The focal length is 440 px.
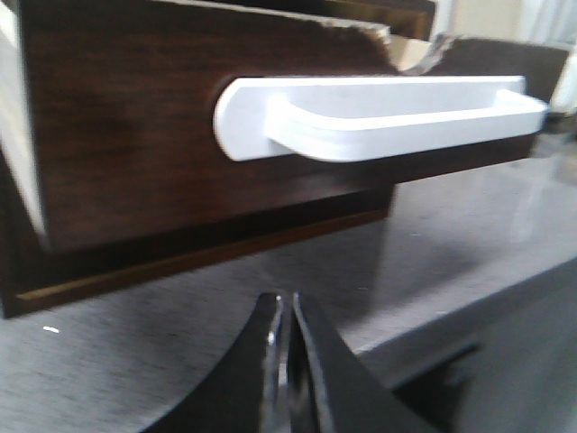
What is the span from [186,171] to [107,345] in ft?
0.508

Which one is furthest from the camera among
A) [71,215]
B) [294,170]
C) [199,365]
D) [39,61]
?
[199,365]

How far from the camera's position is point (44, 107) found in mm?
122

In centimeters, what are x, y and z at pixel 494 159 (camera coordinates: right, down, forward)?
(12.7, -2.4, 27.7)

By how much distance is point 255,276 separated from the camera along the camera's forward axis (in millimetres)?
339

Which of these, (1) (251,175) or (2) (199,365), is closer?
(1) (251,175)

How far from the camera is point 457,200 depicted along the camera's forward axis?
1.783 feet

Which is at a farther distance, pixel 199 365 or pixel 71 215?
pixel 199 365

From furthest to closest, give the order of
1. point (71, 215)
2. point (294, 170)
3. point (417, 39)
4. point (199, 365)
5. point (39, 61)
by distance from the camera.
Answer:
point (417, 39), point (199, 365), point (294, 170), point (71, 215), point (39, 61)

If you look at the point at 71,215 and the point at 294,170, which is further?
the point at 294,170

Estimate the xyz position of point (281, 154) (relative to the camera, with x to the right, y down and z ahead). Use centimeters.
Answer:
(-0.3, -1.7, 17.3)

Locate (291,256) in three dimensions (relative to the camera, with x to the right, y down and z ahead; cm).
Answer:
(0.2, 4.9, 37.1)

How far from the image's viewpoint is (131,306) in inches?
11.42

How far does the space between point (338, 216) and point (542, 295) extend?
206 mm

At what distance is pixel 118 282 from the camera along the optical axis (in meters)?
0.299

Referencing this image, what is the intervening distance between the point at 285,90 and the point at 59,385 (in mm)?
190

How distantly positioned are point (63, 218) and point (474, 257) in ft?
1.218

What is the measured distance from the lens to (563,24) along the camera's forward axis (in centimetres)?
113.5

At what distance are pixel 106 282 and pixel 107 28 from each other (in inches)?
8.35

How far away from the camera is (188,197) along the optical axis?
0.524 feet

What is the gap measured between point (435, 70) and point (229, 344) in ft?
0.632

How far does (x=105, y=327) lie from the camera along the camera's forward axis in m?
0.270

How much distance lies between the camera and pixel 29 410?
214 mm
